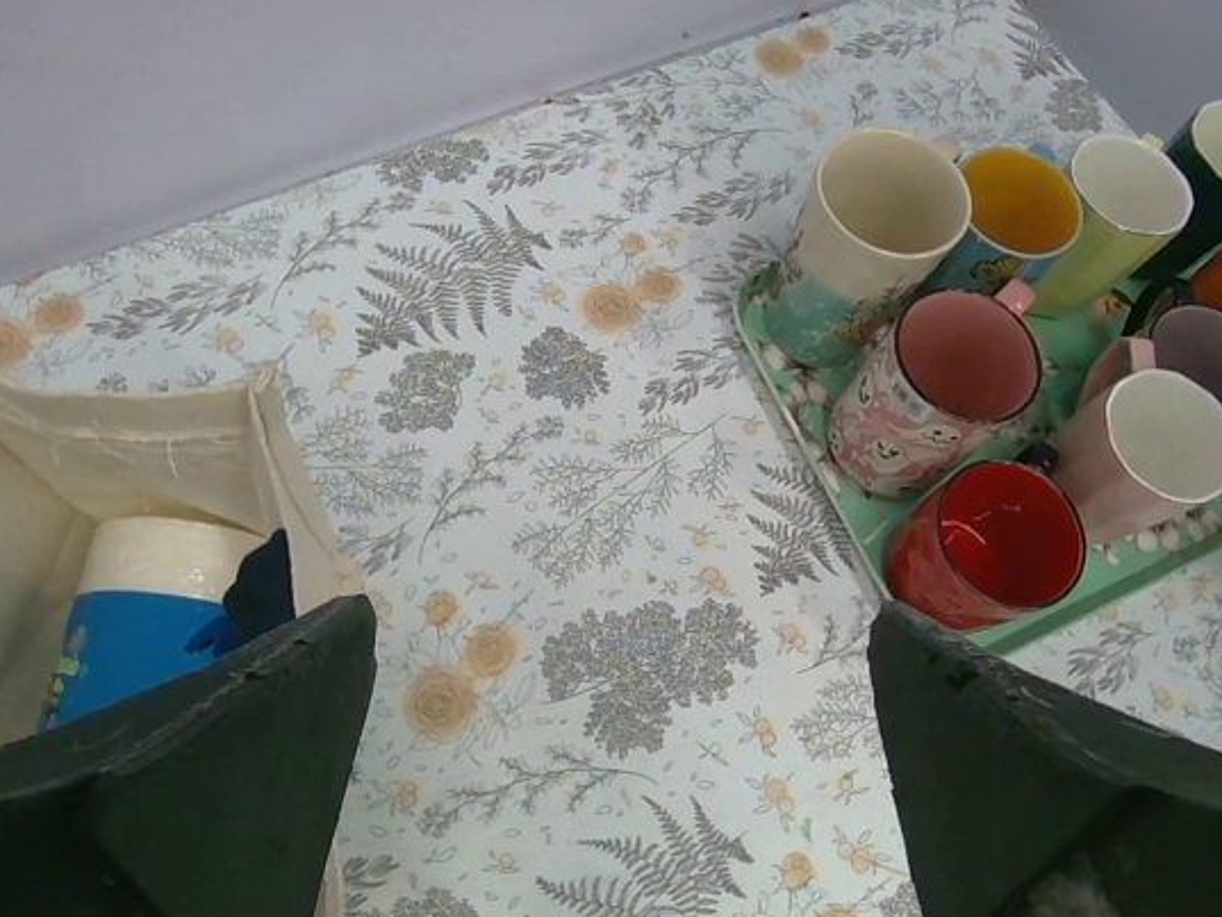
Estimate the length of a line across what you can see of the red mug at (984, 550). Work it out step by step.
True size ≈ 9.0 cm
Edges: (930, 496), (1041, 607)
Apparent size = √((1041 - 930)² + (607 - 496)²) = 157 px
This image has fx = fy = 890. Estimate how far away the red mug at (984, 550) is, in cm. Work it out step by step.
Distance = focal length × true size / apparent size = 890 × 9.0 / 157 = 51.0 cm
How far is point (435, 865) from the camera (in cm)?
47.1
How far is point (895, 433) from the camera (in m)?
0.514
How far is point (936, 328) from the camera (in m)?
0.504
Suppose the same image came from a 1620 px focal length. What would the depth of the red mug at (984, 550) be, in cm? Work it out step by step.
Distance = focal length × true size / apparent size = 1620 × 9.0 / 157 = 92.9 cm
